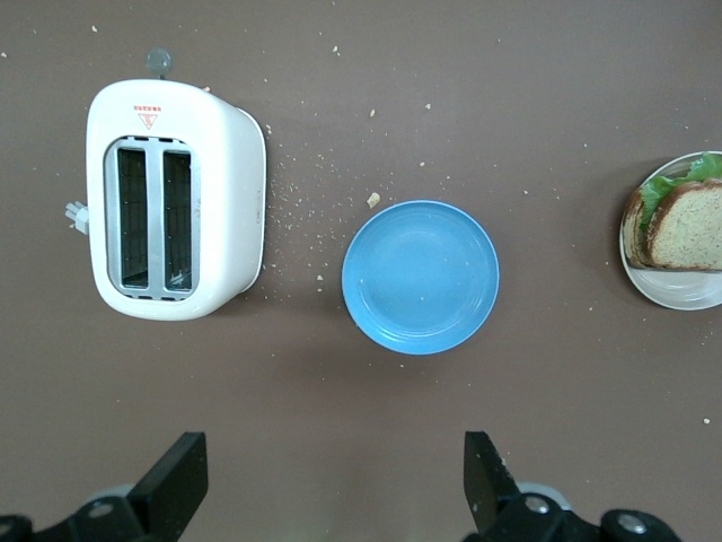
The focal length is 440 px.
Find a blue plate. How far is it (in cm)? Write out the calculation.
Pixel: (420, 276)
Edges: (365, 333), (475, 222)
Size in the image = √((475 − 365)² + (333 − 222)²) = 156 px
Actual size ≈ 19.7 cm
Depth = focal length × actual size / size in the image = 440 × 19.7 / 156 = 55.6 cm
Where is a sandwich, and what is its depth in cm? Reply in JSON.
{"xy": [672, 215], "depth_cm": 47.9}
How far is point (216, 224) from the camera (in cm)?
40.1
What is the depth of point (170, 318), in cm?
42.0
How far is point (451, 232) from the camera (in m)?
0.552
